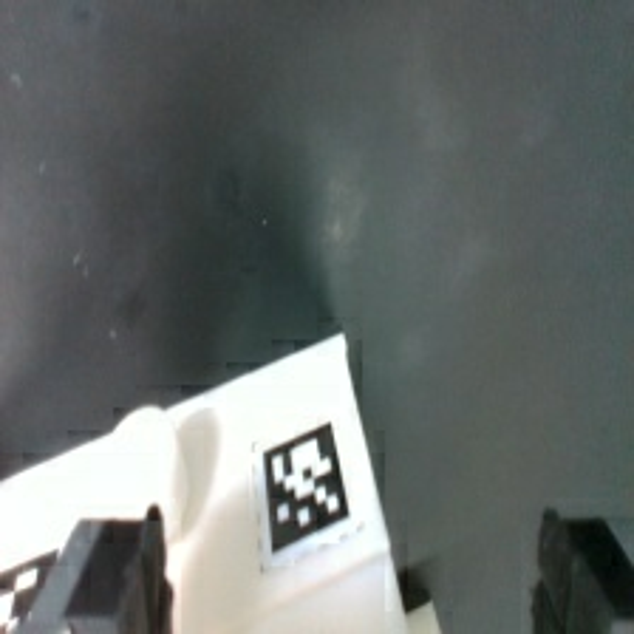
In this image, the depth of the surface at (335, 442) is roughly 11.9 centimeters.
In this photo, of the surface at (468, 216) and the surface at (431, 502), the one closer to the camera is the surface at (468, 216).
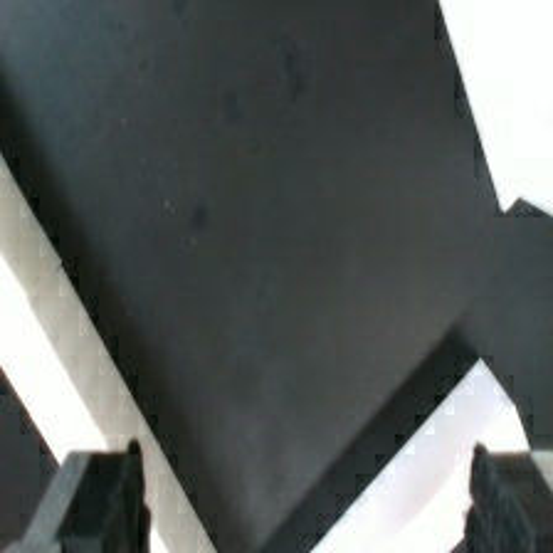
In this image, the depth of the surface at (369, 494) is roughly 21.3 centimeters.
